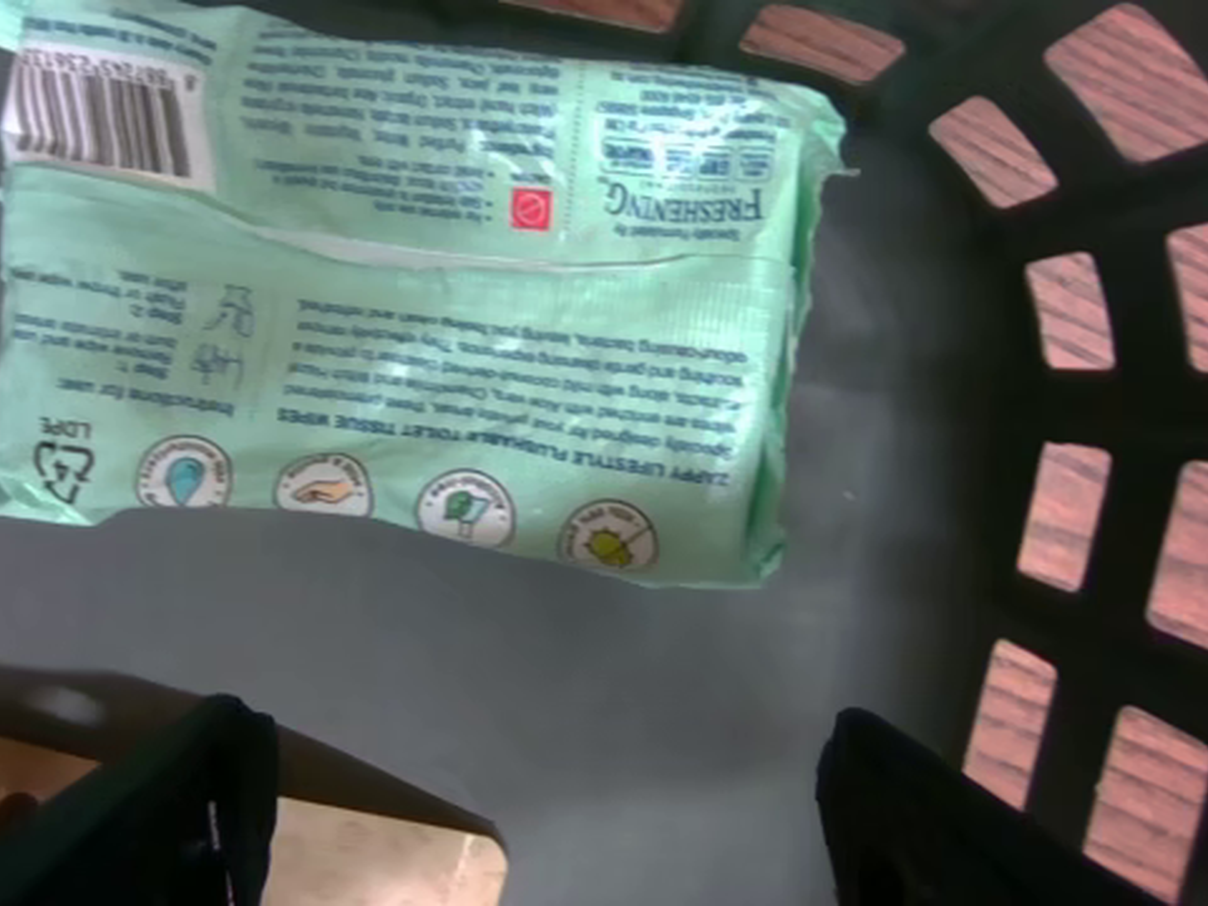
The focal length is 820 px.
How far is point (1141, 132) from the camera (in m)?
0.089
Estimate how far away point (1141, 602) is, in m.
0.101
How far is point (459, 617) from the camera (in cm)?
13.8
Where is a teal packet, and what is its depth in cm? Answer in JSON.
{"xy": [406, 268], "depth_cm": 10.8}
